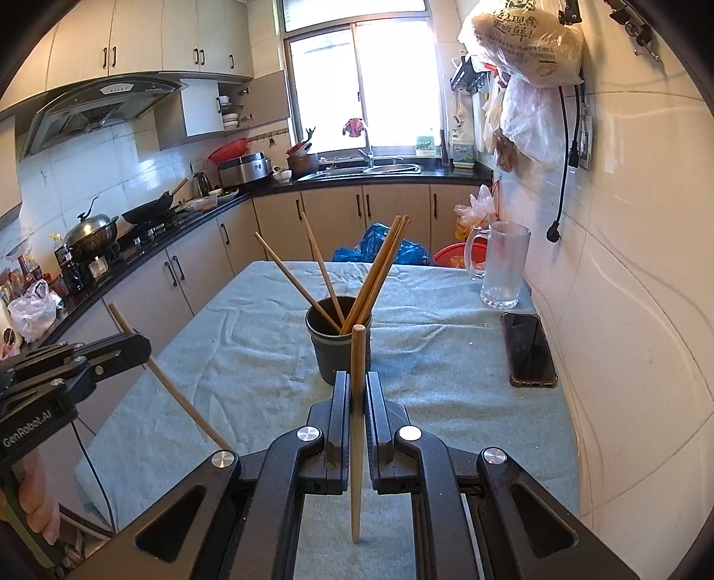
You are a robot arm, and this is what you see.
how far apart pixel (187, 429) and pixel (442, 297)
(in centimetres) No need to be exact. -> 50 centimetres
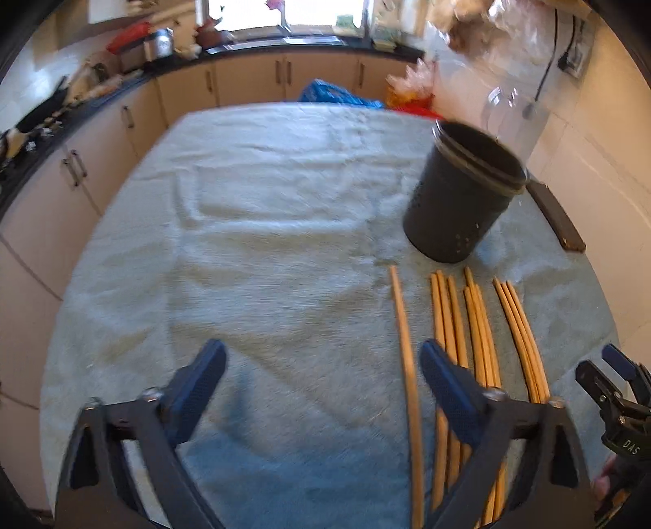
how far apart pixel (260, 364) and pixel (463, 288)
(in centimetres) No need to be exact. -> 17 centimetres
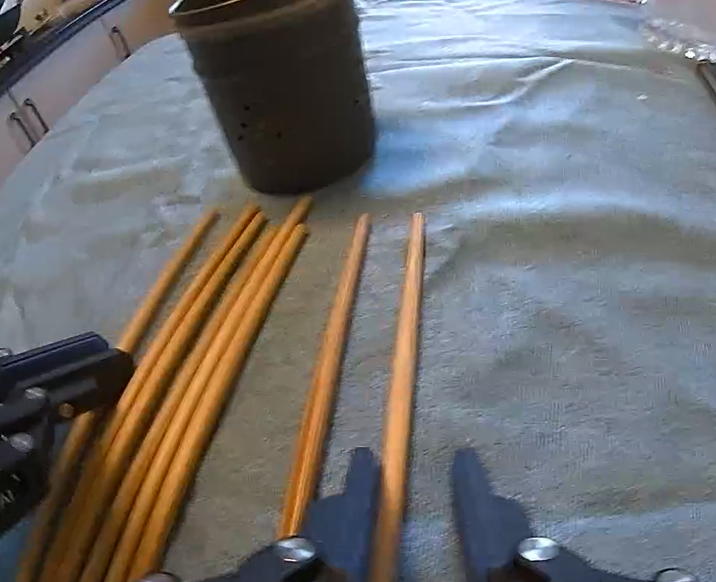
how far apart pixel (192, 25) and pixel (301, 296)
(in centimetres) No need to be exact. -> 12 centimetres
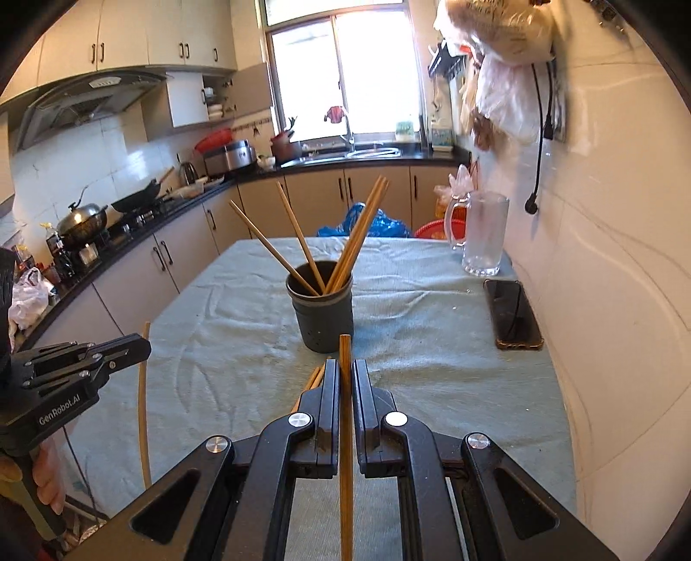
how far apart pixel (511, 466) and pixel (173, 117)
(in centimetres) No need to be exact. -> 191 centimetres
